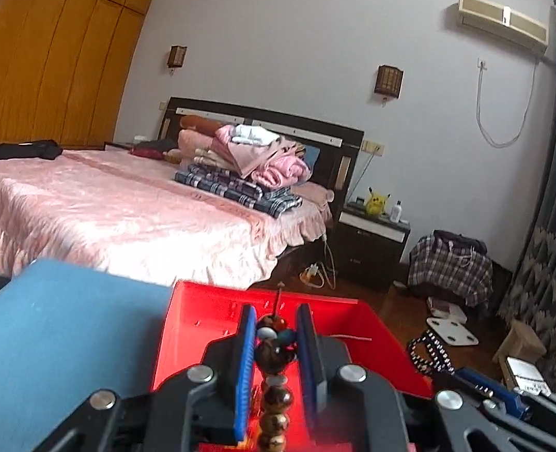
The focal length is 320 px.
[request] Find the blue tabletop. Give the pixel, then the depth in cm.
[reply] (31, 353), 23 cm
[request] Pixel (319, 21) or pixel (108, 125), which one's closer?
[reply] Pixel (319, 21).
